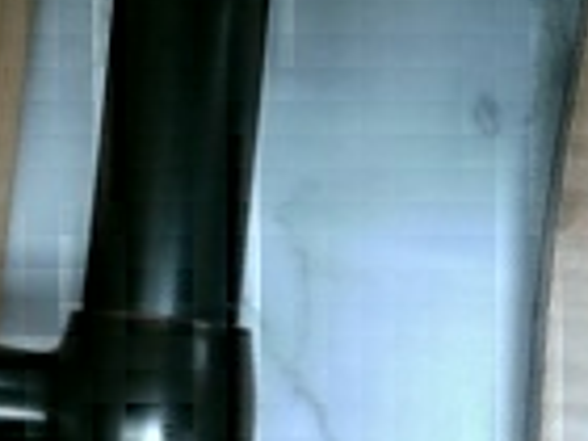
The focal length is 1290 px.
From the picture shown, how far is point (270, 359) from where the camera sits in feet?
0.75

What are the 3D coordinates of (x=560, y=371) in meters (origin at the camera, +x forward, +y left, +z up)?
(0.224, -0.043, -0.025)

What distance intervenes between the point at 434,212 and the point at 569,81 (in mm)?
31

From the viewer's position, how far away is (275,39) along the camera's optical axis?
234 mm

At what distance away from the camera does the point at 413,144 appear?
230 mm

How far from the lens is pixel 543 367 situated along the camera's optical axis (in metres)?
0.23

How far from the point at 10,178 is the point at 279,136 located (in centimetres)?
4.9

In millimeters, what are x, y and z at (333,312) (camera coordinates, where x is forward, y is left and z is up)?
(229, -7, -16)

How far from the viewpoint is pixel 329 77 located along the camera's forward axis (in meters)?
0.23

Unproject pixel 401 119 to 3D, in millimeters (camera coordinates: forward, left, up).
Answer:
(230, -18, 18)

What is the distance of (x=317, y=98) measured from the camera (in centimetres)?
23.3

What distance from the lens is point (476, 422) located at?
0.23m

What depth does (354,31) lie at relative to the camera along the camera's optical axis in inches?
9.16

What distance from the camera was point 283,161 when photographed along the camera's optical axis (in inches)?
9.14

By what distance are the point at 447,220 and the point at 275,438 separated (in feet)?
0.16

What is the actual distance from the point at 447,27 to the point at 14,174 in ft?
0.26
